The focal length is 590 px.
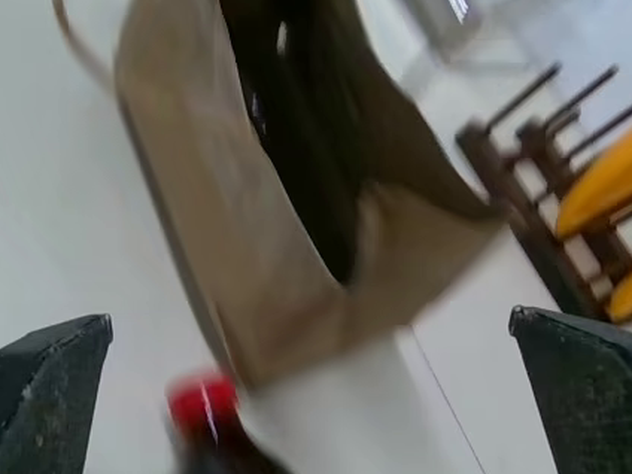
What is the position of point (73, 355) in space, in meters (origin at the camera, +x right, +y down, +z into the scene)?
(-0.035, 0.017, 0.082)

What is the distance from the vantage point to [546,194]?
542 millimetres

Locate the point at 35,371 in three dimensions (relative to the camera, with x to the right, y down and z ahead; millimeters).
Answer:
(-35, 17, 69)

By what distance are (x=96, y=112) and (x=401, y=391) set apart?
232 mm

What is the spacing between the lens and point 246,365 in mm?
266

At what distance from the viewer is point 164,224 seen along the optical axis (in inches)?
12.02

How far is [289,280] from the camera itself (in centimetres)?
23.3

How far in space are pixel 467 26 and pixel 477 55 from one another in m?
0.043

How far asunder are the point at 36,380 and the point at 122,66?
26.7 cm

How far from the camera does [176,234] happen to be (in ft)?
1.002

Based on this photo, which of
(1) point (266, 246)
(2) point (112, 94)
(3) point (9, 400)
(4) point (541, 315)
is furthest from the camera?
(2) point (112, 94)

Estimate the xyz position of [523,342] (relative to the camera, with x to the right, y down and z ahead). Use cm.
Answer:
(3.6, 1.8, 10.5)

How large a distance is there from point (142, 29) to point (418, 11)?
37.2cm

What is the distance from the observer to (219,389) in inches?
8.62

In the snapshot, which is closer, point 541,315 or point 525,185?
point 541,315

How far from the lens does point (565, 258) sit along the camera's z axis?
48.6cm

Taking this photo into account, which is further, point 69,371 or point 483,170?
point 483,170

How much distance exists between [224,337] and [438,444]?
0.143 m

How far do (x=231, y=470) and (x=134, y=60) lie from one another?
0.668ft

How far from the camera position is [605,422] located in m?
0.081

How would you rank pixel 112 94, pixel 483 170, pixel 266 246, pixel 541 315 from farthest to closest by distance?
1. pixel 483 170
2. pixel 112 94
3. pixel 266 246
4. pixel 541 315

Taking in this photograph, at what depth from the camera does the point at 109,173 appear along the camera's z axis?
0.303 meters

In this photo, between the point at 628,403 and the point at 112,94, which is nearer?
the point at 628,403
